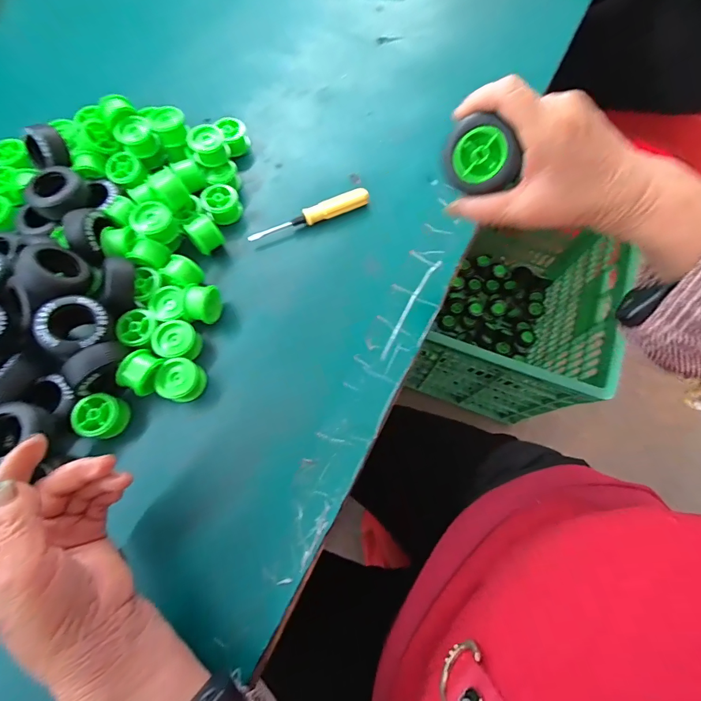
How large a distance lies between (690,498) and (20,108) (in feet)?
5.163

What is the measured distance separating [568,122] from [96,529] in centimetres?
39.3

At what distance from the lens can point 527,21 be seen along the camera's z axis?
46.1 cm

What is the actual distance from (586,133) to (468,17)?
388mm

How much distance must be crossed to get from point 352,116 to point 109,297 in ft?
1.035

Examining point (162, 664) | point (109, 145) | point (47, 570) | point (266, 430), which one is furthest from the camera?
point (109, 145)

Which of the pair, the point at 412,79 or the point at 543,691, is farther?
the point at 412,79

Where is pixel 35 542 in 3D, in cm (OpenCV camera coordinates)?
(-16.3, 9.9, 20.3)

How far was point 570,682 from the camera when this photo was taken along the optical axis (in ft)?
0.524

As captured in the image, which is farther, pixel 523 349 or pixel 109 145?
pixel 523 349

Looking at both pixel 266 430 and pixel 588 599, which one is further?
pixel 266 430

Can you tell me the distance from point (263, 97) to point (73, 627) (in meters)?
0.503

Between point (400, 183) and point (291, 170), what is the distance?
0.118 metres

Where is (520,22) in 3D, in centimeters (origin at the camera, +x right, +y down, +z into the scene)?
(21.3, -41.1, 46.0)

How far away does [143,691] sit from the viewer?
217mm

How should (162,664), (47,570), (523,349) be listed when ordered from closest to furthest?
(47,570), (162,664), (523,349)

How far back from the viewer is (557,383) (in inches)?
24.72

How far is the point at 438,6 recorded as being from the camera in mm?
475

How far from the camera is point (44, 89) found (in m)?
0.551

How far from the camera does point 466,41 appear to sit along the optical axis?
0.455 m

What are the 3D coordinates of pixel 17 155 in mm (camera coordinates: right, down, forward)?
(-340, -201, 391)

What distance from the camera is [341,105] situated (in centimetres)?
42.5

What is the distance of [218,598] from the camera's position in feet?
0.936
